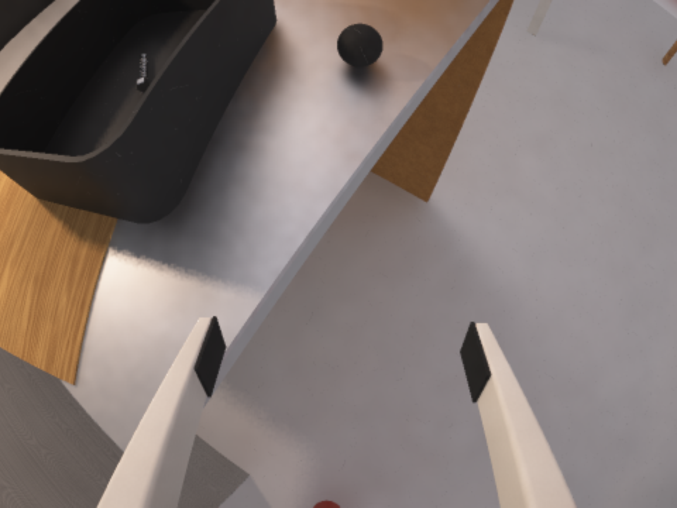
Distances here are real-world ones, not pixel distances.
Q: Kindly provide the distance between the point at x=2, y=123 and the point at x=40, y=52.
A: It comes to 7.6 cm.
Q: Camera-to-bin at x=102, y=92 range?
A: It's 28.3 cm away.
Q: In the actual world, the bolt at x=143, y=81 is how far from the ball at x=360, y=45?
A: Just about 19.8 cm.
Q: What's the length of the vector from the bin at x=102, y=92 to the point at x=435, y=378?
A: About 101.2 cm apart.
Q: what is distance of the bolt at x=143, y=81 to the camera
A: Roughly 26.7 cm from the viewpoint.
